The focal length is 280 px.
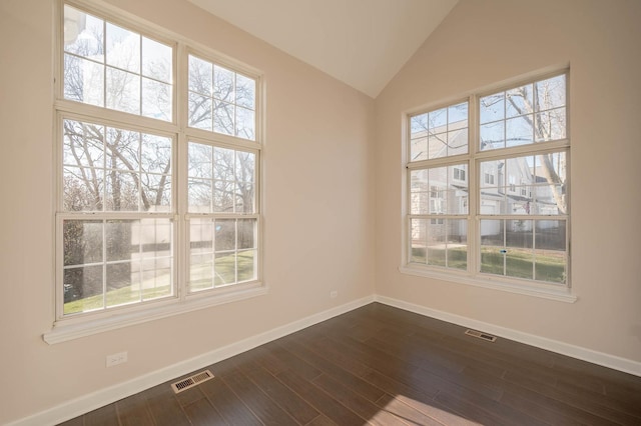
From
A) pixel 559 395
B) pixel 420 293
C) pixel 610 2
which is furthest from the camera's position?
pixel 420 293

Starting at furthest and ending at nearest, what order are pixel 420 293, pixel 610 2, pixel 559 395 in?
1. pixel 420 293
2. pixel 610 2
3. pixel 559 395

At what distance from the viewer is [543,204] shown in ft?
9.97

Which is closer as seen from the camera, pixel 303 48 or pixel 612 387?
pixel 612 387

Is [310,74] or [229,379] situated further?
[310,74]

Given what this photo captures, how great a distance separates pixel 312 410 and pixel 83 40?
10.6 feet

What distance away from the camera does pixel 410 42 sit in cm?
378

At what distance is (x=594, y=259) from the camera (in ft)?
8.71

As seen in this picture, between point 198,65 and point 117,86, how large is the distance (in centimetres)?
76

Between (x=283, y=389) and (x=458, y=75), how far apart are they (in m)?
3.95

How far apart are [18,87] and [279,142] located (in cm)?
205

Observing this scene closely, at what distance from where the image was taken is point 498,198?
3.36 metres

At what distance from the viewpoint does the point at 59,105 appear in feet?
6.53

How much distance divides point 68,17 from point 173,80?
75cm

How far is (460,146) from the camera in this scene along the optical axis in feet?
12.0

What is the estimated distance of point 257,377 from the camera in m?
2.41

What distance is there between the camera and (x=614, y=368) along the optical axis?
8.23ft

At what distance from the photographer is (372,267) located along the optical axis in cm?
447

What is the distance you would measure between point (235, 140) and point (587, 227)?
11.6 feet

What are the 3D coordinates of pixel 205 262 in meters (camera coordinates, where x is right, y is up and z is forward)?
(-1.10, -0.48, 2.70)

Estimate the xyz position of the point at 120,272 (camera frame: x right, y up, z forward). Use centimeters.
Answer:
(-159, -48, 224)

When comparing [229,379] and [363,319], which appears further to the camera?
[363,319]

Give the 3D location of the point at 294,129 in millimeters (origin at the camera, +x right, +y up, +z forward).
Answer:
(-307, 1007, 3389)
